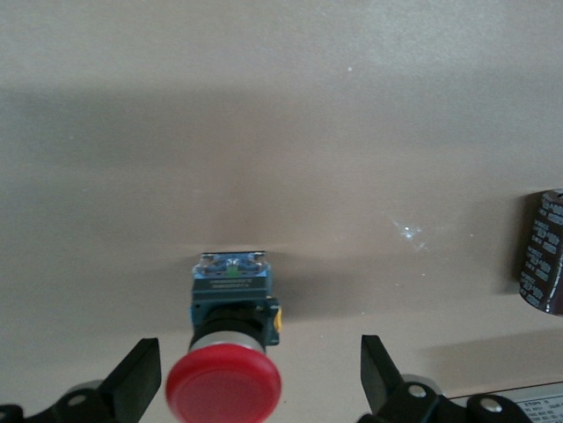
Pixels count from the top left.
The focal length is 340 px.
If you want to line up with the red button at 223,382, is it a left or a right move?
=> left
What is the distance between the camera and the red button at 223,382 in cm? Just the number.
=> 12.0
